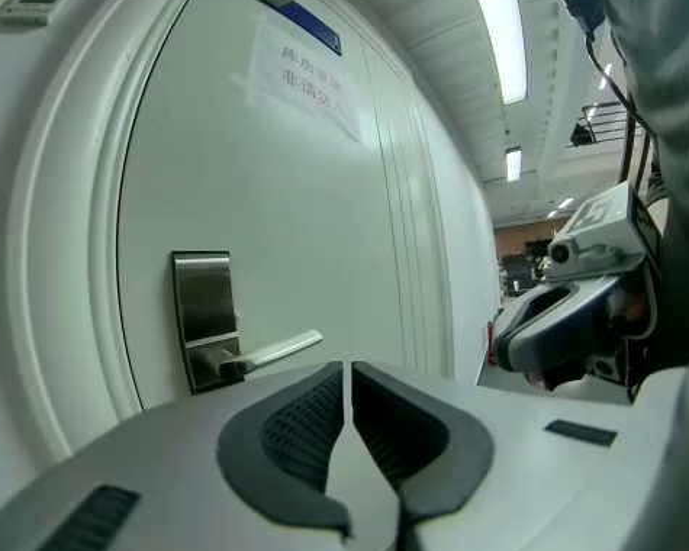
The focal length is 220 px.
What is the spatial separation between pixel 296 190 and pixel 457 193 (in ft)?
4.982

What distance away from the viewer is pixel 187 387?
211mm

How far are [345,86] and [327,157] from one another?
0.937 ft

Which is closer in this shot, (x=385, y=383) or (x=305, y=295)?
(x=385, y=383)

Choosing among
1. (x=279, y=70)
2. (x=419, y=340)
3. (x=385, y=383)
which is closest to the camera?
(x=385, y=383)

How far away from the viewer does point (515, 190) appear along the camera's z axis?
3.595 metres

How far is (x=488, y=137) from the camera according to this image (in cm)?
207.0

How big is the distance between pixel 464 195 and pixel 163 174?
6.743 ft

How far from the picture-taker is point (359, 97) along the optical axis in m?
0.524

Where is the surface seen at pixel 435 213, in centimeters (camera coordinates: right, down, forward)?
(39.1, -26.1, 86.8)

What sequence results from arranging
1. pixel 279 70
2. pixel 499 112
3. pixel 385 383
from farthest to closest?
pixel 499 112, pixel 279 70, pixel 385 383

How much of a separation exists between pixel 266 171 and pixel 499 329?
0.355m

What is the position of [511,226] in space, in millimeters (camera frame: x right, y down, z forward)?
(4211, -1165, 4621)

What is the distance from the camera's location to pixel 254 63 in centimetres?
27.8

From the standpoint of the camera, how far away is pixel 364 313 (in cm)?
47.6

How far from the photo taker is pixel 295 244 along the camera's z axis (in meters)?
0.350

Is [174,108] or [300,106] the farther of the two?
[300,106]

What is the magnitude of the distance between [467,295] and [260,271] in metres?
1.424

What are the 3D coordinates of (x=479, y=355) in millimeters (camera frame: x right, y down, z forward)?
(1110, 687, 1606)

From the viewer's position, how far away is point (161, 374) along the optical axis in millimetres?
191

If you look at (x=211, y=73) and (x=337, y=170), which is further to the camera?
(x=337, y=170)

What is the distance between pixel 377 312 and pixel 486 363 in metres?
1.995

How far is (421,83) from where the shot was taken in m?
1.183
